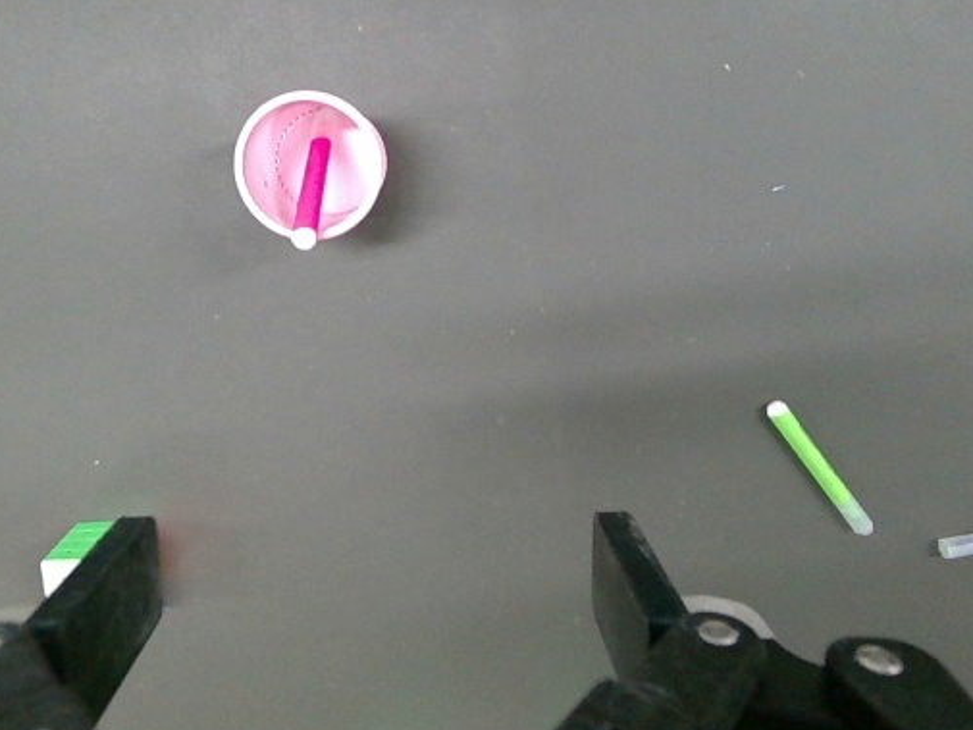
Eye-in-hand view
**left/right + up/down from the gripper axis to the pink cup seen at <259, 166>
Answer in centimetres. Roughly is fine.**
10cm to the left, 11cm up.

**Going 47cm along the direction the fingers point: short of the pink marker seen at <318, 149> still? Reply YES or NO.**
NO.

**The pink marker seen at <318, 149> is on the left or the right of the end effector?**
Left.

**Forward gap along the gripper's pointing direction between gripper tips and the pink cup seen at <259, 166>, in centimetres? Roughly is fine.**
About 34cm.

